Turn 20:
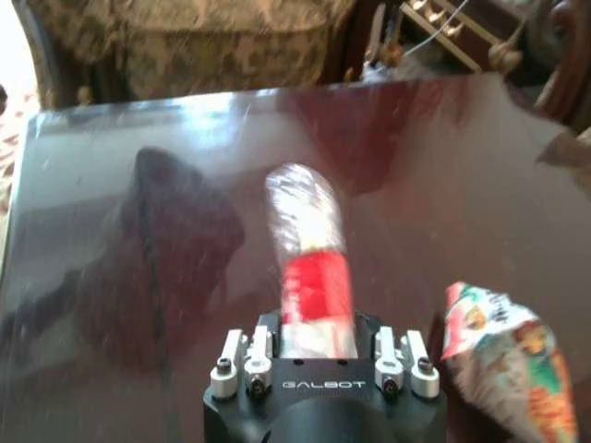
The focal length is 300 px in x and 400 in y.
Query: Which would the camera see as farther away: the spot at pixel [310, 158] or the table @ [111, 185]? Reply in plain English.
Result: The farther one is the spot at pixel [310, 158].
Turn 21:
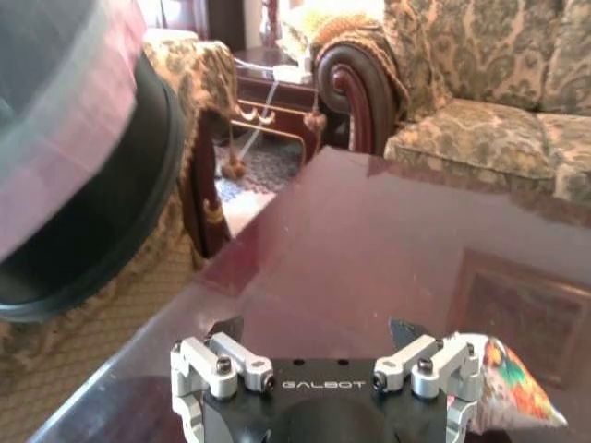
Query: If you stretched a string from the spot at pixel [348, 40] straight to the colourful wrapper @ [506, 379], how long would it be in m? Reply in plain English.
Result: Close to 1.052 m.
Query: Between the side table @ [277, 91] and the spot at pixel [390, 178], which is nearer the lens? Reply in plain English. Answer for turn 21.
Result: It looks like the spot at pixel [390, 178] is nearer.
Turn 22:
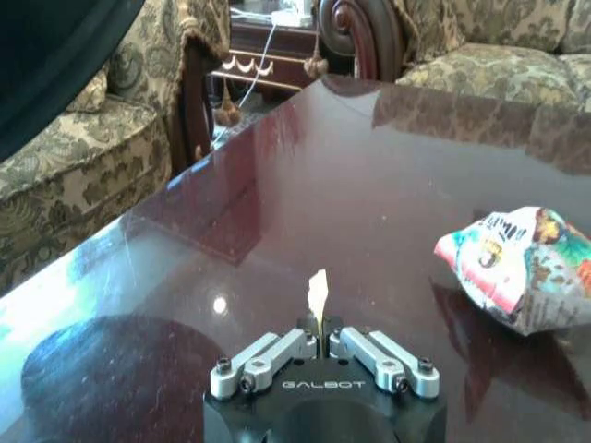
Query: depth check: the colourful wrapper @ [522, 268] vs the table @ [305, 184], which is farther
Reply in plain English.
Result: The table sits farther back.
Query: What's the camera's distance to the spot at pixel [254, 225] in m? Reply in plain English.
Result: The spot at pixel [254, 225] sits about 0.300 m away.
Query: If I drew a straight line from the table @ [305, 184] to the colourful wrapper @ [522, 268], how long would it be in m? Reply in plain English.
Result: About 0.221 m.
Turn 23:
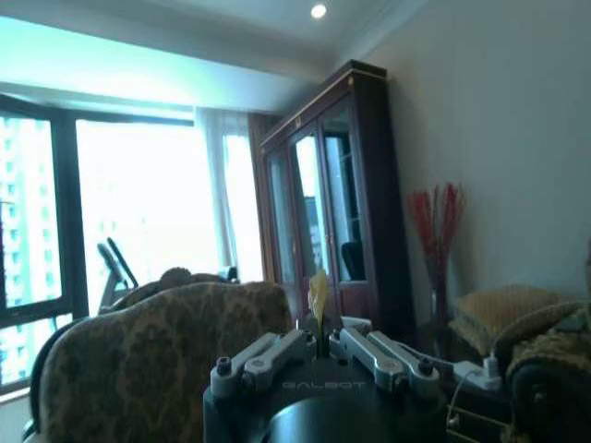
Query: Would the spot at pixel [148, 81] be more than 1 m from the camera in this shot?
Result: Yes
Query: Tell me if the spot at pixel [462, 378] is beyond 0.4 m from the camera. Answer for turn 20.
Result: No
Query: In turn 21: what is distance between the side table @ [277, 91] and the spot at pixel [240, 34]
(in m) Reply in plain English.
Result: Roughly 1.099 m.
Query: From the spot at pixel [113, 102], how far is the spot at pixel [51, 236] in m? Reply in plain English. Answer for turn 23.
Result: Around 1.070 m, point to point.
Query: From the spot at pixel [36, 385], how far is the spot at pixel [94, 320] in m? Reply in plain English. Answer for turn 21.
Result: Estimated: 0.131 m.
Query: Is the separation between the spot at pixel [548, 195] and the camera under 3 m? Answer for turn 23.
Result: Yes
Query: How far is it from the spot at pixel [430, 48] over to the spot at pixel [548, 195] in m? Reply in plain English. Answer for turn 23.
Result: Looks like 1.073 m.
